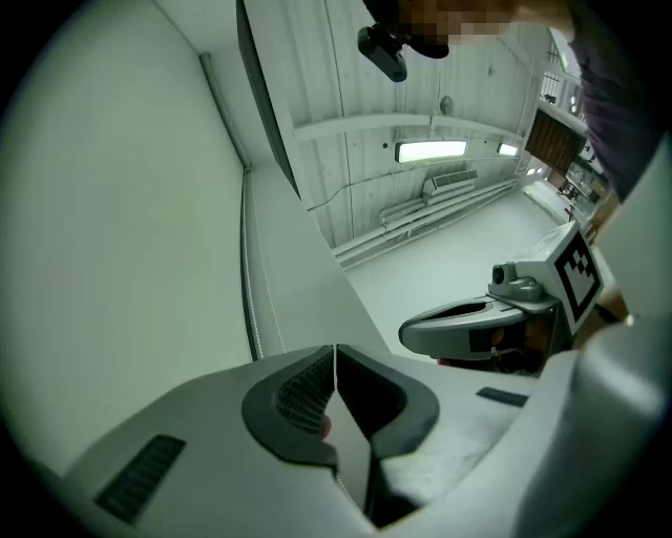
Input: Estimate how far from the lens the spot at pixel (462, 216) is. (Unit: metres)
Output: 2.38 m.
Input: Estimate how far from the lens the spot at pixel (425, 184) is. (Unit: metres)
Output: 2.07 m.
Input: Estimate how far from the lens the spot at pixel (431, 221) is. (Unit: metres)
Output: 2.16 m.
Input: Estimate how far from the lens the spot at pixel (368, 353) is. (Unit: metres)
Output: 0.09 m.
